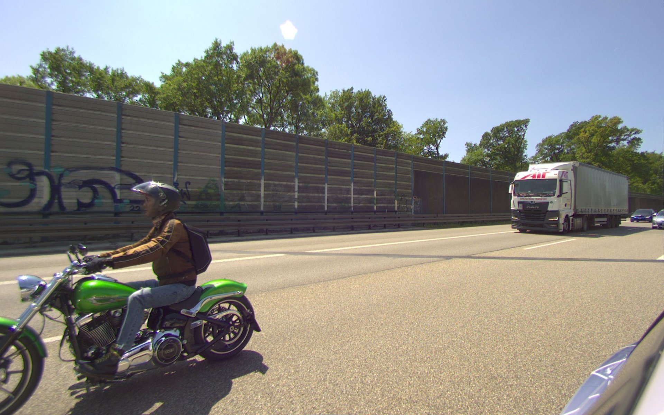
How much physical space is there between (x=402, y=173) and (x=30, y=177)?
19.1m

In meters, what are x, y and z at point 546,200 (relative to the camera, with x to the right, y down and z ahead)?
(11.78, -0.15, 18.48)

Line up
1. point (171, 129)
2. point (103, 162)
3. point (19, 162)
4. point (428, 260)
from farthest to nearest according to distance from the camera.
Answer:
point (171, 129)
point (103, 162)
point (19, 162)
point (428, 260)

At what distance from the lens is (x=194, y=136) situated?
14490mm

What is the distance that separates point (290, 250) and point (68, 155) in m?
8.26

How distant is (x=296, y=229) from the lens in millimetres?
17698

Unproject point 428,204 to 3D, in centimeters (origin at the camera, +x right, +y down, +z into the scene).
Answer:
(741, 6, 2514)

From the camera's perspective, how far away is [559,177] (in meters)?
18.3

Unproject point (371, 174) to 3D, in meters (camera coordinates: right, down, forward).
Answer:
(2.77, -1.77, 21.46)

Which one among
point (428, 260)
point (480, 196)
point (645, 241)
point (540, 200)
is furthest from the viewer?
point (480, 196)

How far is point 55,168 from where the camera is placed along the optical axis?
11.5m

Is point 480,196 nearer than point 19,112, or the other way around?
point 19,112

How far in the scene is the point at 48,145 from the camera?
37.5 feet

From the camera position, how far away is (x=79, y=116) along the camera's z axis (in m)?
12.0

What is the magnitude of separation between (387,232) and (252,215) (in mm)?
7272

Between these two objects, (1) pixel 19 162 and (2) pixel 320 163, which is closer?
(1) pixel 19 162

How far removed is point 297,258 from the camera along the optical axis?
9434mm

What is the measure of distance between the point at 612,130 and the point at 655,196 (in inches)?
660

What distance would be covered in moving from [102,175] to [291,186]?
26.6 ft

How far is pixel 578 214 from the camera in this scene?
69.8 ft

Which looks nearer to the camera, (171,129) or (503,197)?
(171,129)

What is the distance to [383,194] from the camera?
22.1 meters

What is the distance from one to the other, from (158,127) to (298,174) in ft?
22.7
